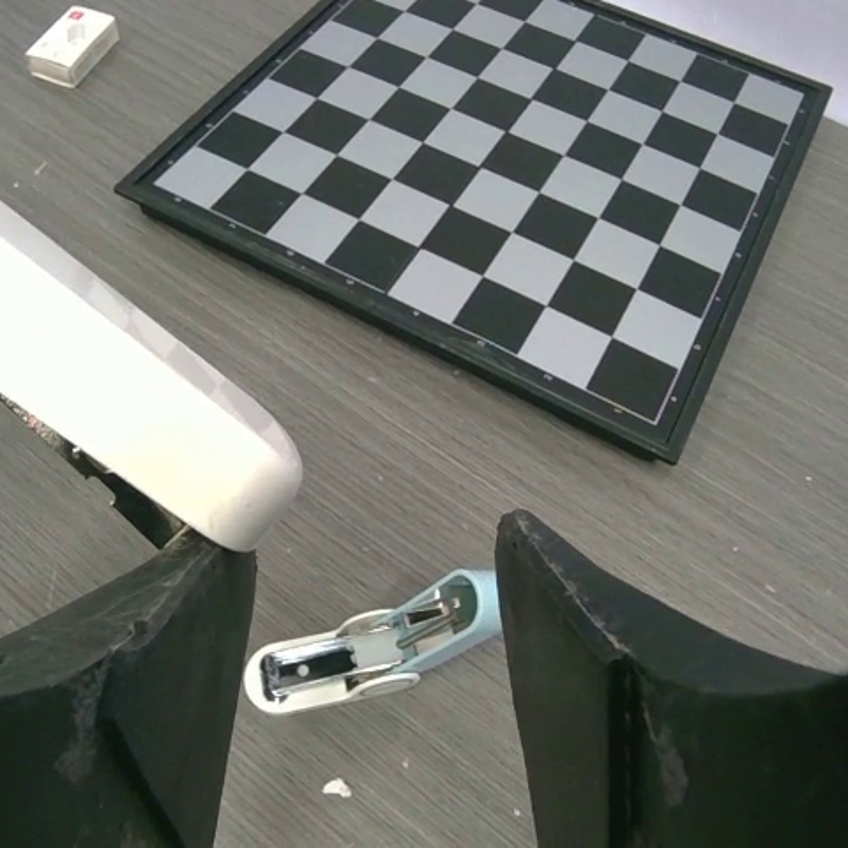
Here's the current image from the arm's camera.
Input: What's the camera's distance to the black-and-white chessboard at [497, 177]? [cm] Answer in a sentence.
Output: Along the camera's viewing axis, the black-and-white chessboard at [497, 177] is 42.1 cm out.
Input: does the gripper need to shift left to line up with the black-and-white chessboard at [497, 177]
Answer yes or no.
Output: no
